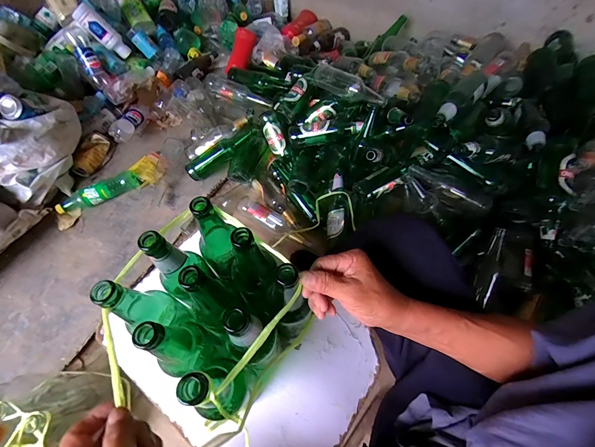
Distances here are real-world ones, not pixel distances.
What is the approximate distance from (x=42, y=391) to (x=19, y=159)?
611mm

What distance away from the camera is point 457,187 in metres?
0.800

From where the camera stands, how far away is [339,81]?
909 millimetres

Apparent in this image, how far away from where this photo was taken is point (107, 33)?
101.2 cm

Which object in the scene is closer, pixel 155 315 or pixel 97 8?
pixel 155 315

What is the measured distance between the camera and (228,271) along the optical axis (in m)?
0.448

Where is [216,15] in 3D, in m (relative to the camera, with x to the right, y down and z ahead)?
(-0.329, -0.842, 1.183)

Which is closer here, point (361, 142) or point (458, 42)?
point (361, 142)

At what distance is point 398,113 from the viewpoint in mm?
774

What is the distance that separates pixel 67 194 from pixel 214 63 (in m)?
0.749

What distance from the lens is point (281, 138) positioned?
91.8 cm

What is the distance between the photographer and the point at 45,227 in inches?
34.49

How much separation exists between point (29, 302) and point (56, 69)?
2.446ft

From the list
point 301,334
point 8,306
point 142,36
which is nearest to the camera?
point 301,334

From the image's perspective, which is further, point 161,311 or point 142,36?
point 142,36

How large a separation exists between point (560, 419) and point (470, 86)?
0.764m

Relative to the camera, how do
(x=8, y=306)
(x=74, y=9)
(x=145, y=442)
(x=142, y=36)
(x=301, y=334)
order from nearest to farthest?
(x=145, y=442), (x=301, y=334), (x=8, y=306), (x=74, y=9), (x=142, y=36)

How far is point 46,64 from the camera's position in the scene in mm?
949

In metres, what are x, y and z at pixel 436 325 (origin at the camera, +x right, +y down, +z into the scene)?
(0.163, 0.119, 0.341)

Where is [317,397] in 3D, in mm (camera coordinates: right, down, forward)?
(34, 289, 484)

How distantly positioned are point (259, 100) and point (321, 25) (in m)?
0.518

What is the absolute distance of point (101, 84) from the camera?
103.6 centimetres

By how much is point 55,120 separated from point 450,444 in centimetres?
116.4
